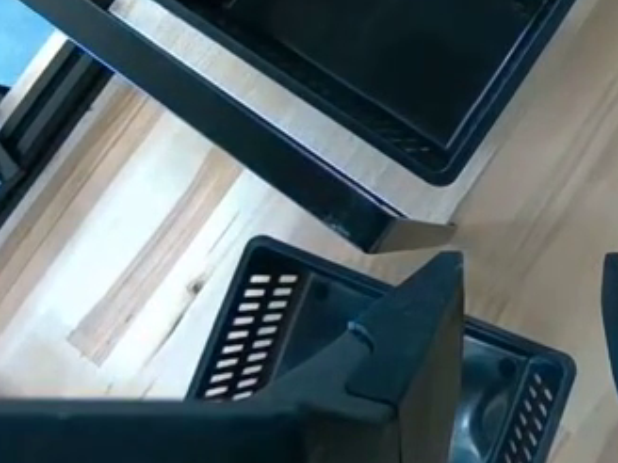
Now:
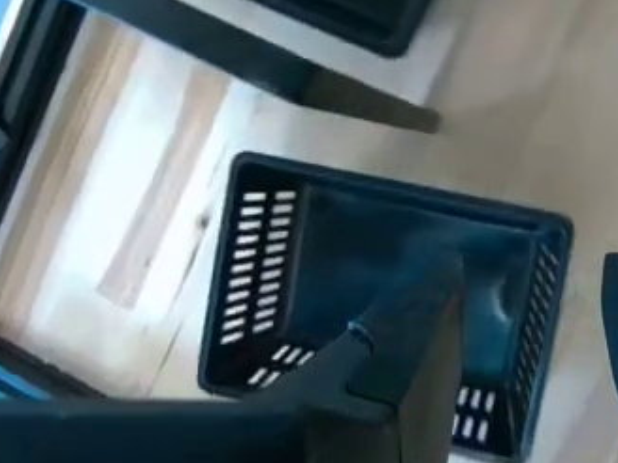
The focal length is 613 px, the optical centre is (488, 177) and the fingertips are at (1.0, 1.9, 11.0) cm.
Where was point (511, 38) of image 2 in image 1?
[539, 161]
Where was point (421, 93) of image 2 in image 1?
[449, 211]
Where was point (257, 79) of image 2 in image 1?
[330, 222]
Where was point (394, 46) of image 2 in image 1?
[447, 176]
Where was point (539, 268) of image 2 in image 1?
[530, 395]
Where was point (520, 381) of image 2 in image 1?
out of view
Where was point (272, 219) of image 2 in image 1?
[270, 301]
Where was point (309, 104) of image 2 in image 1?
[372, 251]
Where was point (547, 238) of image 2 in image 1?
[542, 368]
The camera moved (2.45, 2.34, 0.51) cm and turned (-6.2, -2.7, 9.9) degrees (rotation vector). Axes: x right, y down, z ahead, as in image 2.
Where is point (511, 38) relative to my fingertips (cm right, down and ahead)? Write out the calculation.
Same point in image 1: (539, 161)
Lens distortion: small
Without the rotation = (539, 161) rotated by (6.2, 2.7, -9.9) degrees = (559, 83)
Parallax in x = 559 - 511 = 48 px
Pixels from centre = 559 - 488 = 71 px
Depth = (focal length × move right - pixels from centre × move ahead) / parallax = (613 × 2.45 - 71 × 0.51) / 48 = (1501.85 - 36.21) / 48 = 1465.64 / 48 = 30.5 cm
Right of the camera = (x - centre x) × depth / focal length = (511 - 488) × 30.5 / 613 = 1.1 cm
Down from the camera = (y - centre y) × depth / focal length = (38 - 177) × 30.5 / 613 = -6.9 cm
Offset = (right, down, depth) - fingertips = (1.1, -6.9, 30.5) - (1.0, 1.9, 11.0) = (0.1, -8.8, 19.5) cm
Between the fingers? no
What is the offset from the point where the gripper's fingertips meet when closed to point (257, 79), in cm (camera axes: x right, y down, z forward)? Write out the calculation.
Same point in image 1: (330, 222)
Lens distortion: small
Without the rotation = (330, 222) rotated by (6.2, 2.7, -9.9) degrees = (365, 179)
Parallax in x = 365 - 257 = 108 px
Pixels from centre = 365 - 488 = -123 px
Depth = (focal length × move right - pixels from centre × move ahead) / parallax = (613 × 2.45 - (-123) × 0.51) / 108 = (1501.85 - (-62.73)) / 108 = 1564.58 / 108 = 14.5 cm
Right of the camera = (x - centre x) × depth / focal length = (257 - 488) × 14.5 / 613 = -5.5 cm
Down from the camera = (y - centre y) × depth / focal length = (79 - 177) × 14.5 / 613 = -2.3 cm
Offset = (right, down, depth) - fingertips = (-5.5, -2.3, 14.5) - (1.0, 1.9, 11.0) = (-6.5, -4.2, 3.5) cm
Between the fingers? no
